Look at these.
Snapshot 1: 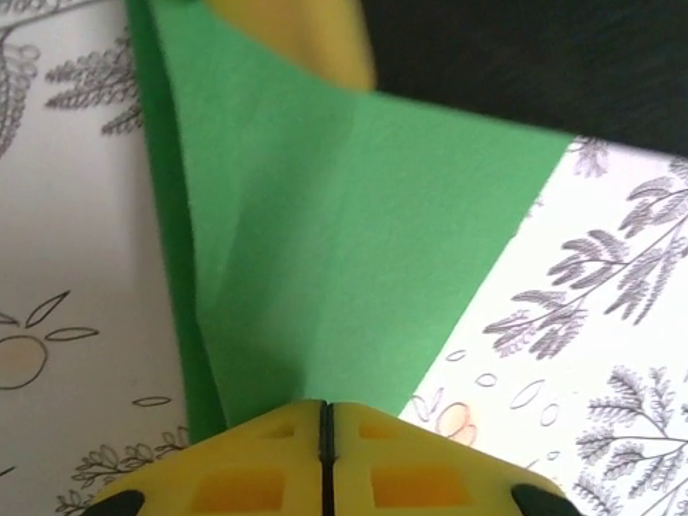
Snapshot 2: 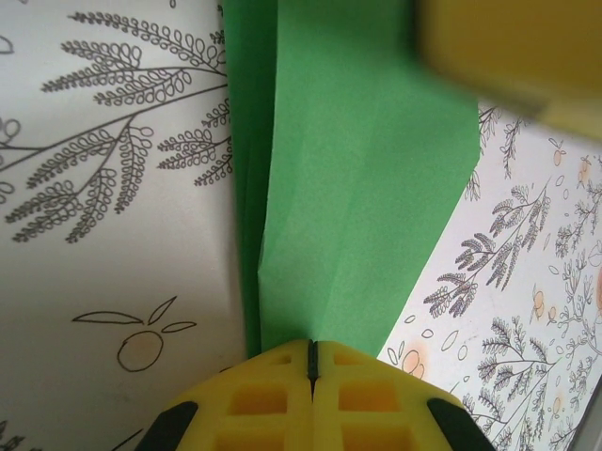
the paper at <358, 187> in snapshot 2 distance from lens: 101 millimeters.
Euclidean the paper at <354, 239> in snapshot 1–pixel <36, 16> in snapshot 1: 62 millimeters.
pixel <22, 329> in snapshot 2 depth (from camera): 61 millimeters.
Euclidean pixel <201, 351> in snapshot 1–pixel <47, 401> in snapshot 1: 24 millimeters.
